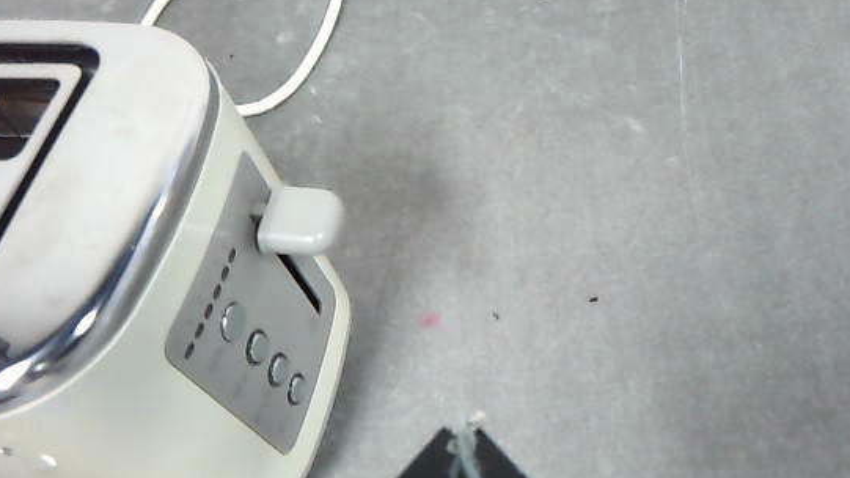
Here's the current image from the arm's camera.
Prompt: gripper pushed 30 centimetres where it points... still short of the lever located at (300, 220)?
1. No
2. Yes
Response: 1

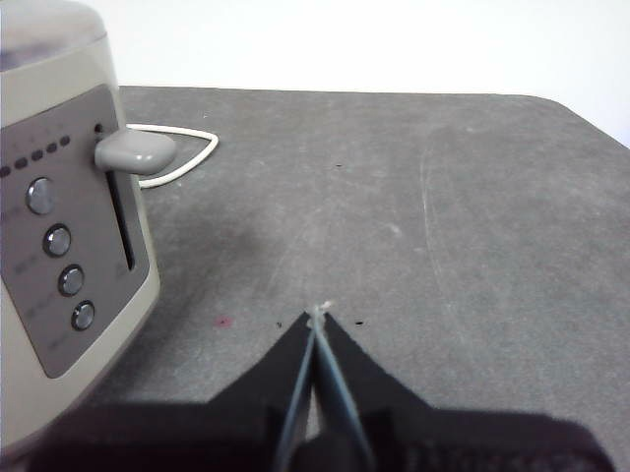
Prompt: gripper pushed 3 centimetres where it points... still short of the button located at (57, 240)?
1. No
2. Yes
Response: 2

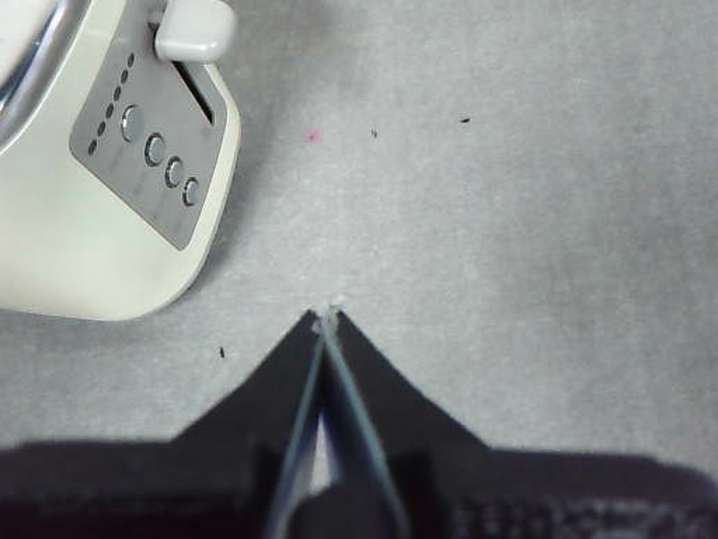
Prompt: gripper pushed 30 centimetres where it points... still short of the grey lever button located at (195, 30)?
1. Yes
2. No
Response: 2

